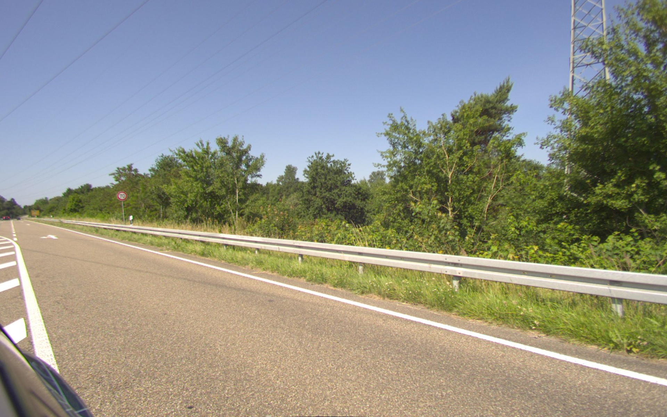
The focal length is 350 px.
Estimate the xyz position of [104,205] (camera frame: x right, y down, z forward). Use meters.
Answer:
(-41.49, -0.23, 64.12)

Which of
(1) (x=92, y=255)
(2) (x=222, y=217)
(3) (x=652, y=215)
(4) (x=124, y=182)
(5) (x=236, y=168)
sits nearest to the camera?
(3) (x=652, y=215)

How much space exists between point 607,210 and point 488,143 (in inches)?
163

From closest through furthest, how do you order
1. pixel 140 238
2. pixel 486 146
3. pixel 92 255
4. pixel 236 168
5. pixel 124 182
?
pixel 92 255, pixel 486 146, pixel 140 238, pixel 236 168, pixel 124 182

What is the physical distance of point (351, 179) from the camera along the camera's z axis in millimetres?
39628

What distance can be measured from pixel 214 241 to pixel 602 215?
11.4m

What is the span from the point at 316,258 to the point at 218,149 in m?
15.9

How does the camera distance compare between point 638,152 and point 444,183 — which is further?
point 444,183

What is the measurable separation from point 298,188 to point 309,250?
95.1ft

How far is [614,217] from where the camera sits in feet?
30.0

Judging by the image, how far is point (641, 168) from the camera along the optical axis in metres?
7.97

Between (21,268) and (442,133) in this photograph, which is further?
(442,133)

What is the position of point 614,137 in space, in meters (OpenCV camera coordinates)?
(6.80, -1.62, 8.25)

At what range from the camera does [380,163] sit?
12670mm

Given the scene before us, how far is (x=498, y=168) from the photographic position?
40.7 feet

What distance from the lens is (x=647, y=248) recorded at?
7.01 metres

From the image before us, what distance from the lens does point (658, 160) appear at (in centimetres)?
742

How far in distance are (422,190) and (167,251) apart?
32.0 ft

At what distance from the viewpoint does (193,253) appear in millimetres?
11945

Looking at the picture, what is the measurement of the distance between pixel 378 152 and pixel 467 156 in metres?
3.39

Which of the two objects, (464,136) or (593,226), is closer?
(593,226)

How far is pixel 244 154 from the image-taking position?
2312 cm

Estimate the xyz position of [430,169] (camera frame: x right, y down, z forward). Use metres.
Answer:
(3.72, -1.36, 12.65)
